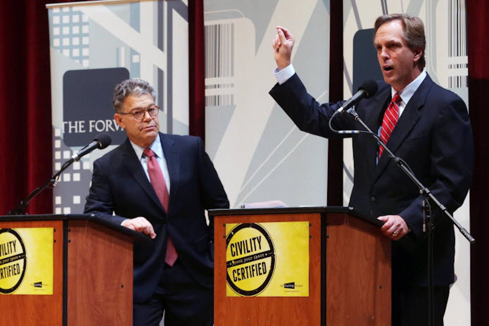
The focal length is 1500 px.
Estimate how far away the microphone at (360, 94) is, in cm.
626.3
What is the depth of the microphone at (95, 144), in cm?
739.1
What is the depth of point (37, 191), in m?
7.208
